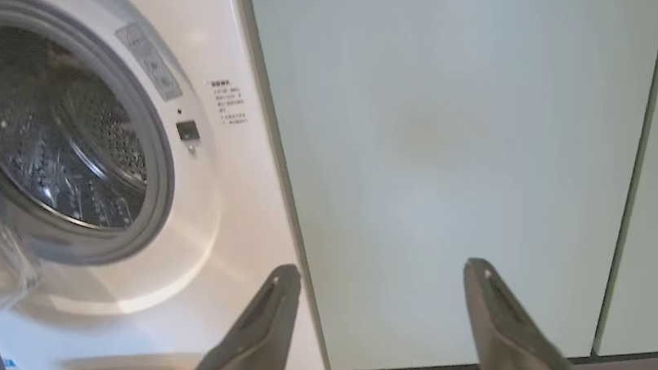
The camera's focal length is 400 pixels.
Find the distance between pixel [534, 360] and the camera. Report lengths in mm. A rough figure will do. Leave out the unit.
68
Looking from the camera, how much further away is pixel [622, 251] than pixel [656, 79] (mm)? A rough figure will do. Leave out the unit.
85
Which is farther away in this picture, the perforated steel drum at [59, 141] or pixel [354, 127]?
perforated steel drum at [59, 141]
